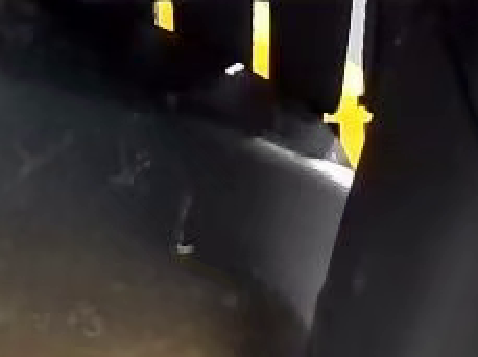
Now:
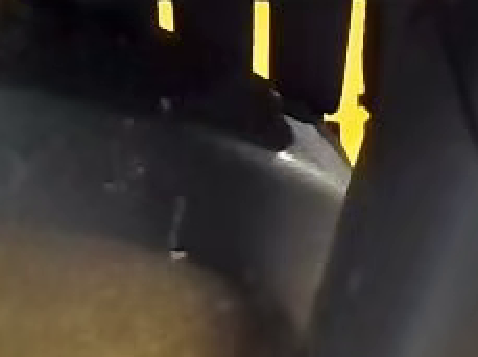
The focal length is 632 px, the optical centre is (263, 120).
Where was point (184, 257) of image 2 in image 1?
moved
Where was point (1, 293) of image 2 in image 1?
moved
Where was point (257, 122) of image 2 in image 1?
on the gripper
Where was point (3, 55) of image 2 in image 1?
on the gripper
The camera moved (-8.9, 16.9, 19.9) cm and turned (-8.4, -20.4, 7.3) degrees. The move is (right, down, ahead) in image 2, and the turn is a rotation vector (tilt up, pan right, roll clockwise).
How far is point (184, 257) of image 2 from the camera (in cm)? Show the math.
Same point in image 1: it moved, so can't triangulate
Estimated depth ~ 8.5 cm
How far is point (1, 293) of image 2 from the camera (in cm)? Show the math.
Same point in image 1: it moved, so can't triangulate
Estimated depth ~ 8.4 cm
